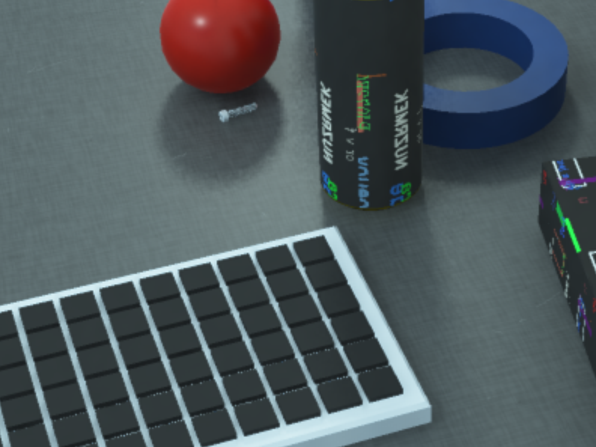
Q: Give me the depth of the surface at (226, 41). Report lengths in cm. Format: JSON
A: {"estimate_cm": 89.3}
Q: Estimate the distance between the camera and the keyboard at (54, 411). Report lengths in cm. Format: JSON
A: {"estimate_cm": 73.0}
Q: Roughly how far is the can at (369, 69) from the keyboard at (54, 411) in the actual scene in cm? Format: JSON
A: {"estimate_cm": 21.6}
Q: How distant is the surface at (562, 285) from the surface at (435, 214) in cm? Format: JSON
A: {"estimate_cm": 8.2}
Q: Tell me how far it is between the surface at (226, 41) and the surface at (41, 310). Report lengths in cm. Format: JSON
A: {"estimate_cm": 19.5}
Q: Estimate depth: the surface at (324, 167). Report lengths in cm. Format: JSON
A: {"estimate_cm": 84.7}
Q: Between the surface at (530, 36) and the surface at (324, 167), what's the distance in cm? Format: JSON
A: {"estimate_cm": 15.7}
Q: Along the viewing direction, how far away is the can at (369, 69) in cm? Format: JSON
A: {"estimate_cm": 79.0}
